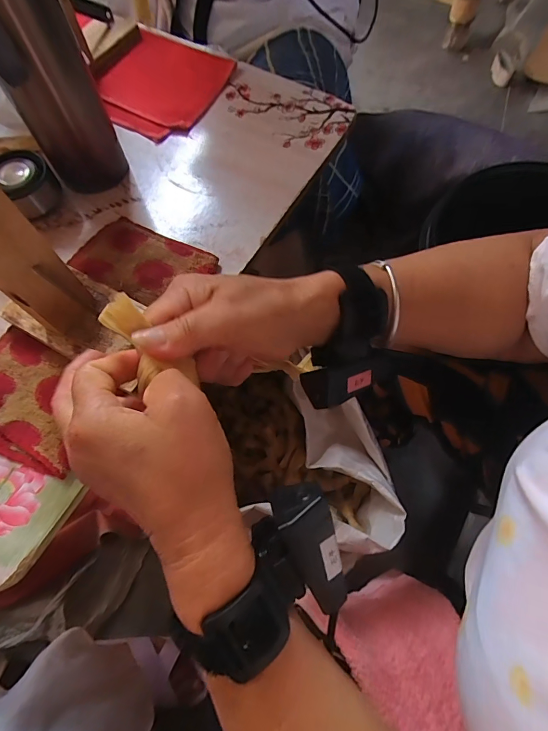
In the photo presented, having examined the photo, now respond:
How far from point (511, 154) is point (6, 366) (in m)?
0.799

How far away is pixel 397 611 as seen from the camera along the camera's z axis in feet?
1.160

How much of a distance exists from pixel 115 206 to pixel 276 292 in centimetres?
27.0

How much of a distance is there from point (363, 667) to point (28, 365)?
0.357 metres

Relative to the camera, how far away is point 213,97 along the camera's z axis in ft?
1.482

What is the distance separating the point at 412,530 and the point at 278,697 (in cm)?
56.4

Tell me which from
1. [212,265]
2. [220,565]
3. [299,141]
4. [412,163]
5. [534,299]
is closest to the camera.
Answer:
[220,565]

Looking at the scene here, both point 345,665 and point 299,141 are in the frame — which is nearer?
point 345,665

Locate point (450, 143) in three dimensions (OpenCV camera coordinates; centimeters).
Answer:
(31.0, -38.9, 66.7)

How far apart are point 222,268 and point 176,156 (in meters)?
0.157

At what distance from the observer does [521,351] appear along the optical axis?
0.317m

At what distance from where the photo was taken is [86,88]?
340mm

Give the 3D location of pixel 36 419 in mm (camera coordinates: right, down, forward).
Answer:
(-195, 44, 312)

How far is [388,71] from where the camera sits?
1.196 m

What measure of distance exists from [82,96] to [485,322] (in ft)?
1.295

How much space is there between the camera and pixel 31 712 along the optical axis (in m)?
0.348

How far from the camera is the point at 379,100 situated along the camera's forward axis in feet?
3.878

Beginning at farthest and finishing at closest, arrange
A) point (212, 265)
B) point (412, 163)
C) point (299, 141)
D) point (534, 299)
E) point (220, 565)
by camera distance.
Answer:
point (412, 163) > point (299, 141) > point (212, 265) > point (534, 299) > point (220, 565)

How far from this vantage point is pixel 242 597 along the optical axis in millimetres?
176

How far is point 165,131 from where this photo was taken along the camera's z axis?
1.416 feet

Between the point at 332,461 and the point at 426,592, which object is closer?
the point at 426,592

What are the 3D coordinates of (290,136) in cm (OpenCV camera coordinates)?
(1.9, -26.1, 43.3)
